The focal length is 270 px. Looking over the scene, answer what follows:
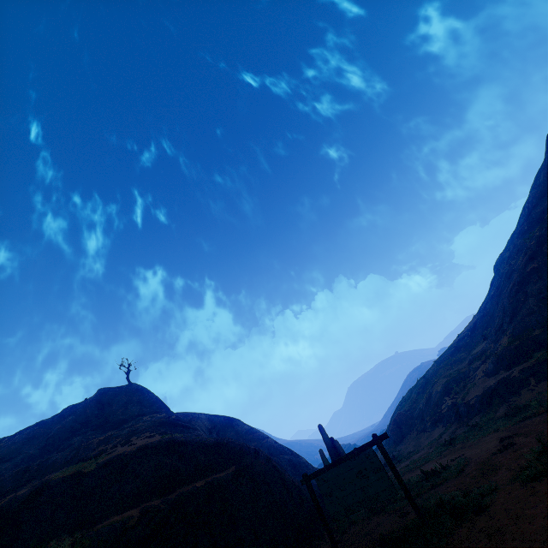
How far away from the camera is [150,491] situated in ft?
39.3

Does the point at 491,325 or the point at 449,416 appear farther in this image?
the point at 491,325

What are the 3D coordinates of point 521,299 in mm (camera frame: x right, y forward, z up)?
(21144, 23453, -2162)

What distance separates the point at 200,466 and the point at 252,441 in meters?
20.2

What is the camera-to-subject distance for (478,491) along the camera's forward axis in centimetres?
734

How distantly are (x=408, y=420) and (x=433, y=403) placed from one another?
5.34 metres

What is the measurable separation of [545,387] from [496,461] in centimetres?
944

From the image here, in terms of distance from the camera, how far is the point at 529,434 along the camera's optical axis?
10.2 m

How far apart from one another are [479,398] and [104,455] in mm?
26437

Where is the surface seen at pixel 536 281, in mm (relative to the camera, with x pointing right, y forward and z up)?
(21311, 22250, -591)

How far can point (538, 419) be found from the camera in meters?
11.6

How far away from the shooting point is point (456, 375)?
29.3 metres

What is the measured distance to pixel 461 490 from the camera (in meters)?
8.45

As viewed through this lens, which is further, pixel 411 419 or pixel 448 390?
pixel 411 419

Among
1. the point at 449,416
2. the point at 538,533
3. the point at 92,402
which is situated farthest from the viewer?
the point at 92,402

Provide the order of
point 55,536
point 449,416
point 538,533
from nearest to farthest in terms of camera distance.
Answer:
point 538,533, point 55,536, point 449,416

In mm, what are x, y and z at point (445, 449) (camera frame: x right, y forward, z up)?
(10407, 16609, -10614)

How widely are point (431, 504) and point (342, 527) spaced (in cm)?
524

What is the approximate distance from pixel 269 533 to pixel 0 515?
12.2 m

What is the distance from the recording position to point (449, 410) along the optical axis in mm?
25984

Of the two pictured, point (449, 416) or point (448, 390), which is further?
point (448, 390)

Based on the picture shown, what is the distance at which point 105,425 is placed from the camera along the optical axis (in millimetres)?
28141

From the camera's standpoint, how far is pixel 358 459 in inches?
313
